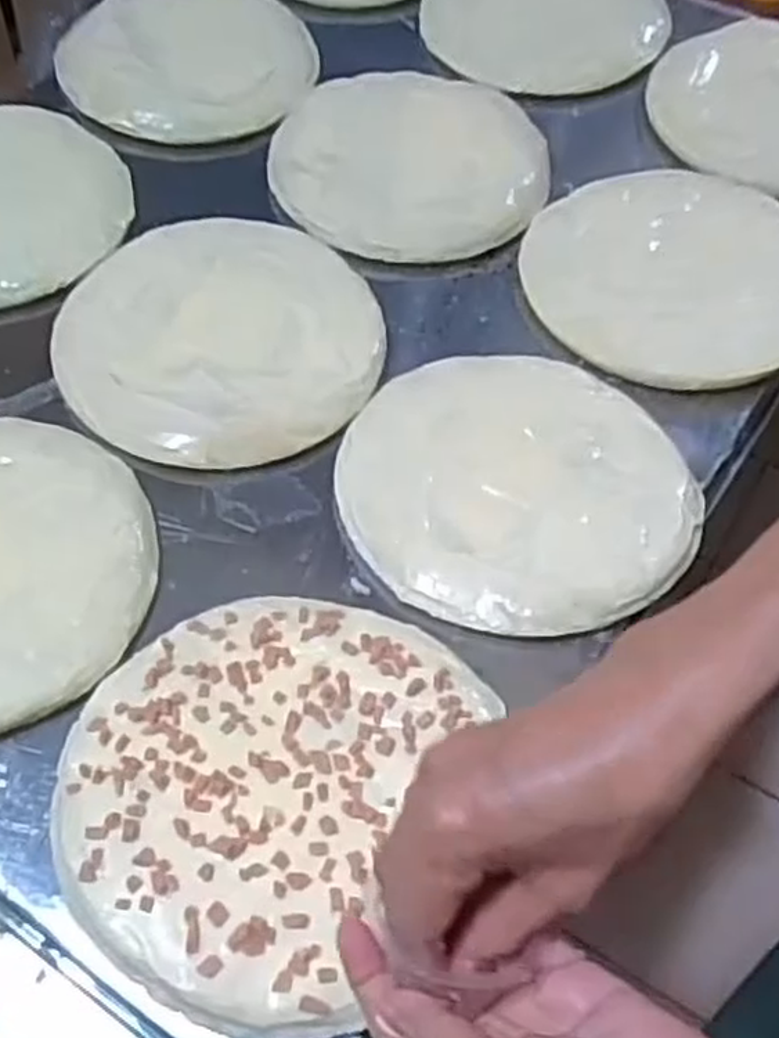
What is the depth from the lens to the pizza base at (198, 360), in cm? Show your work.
Edge pixels: (49, 343), (387, 343)
Actual span across the line of sight ~ 21.5 cm
Apparent span = 387 - 49 = 338 px
Focal length ~ 950 px
Distance from the camera = focal length * actual span / apparent span = 950 * 21.5 / 338 = 60.4 cm
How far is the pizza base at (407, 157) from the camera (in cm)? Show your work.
Edge pixels: (267, 168), (550, 168)
Actual span across the line of sight ~ 21.0 cm
Apparent span = 550 - 267 = 283 px
Distance from the camera = focal length * actual span / apparent span = 950 * 21.0 / 283 = 70.5 cm
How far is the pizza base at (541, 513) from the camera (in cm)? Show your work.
Edge pixels: (334, 497), (703, 497)
Actual span across the line of sight ~ 21.0 cm
Apparent span = 703 - 334 = 369 px
Distance from the camera = focal length * actual span / apparent span = 950 * 21.0 / 369 = 54.1 cm
